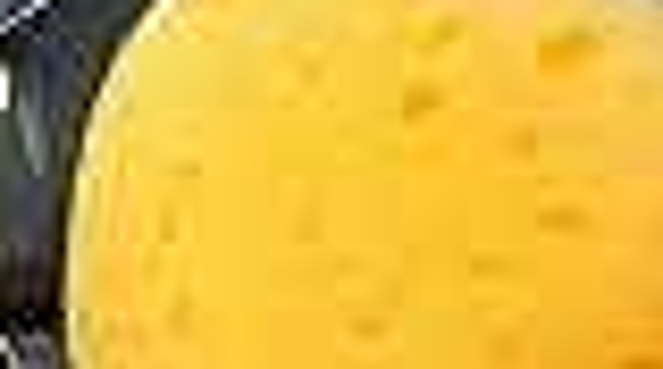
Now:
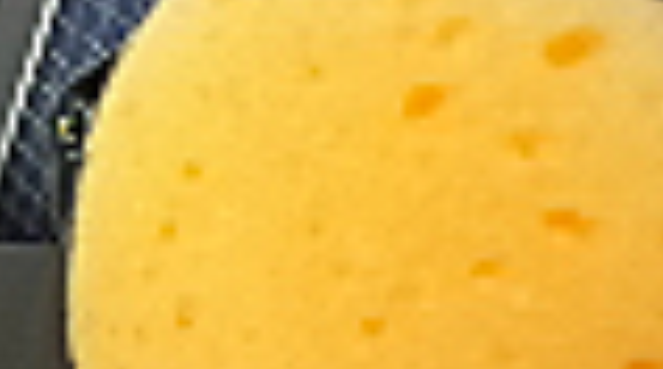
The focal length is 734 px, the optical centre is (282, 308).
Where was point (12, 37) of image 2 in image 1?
out of view
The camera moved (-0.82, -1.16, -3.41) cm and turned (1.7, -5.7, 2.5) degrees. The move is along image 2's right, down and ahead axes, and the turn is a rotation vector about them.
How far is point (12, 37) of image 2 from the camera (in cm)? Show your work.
Same point in image 1: out of view, so can't triangulate
Depth by eye ≈ 114.9 cm
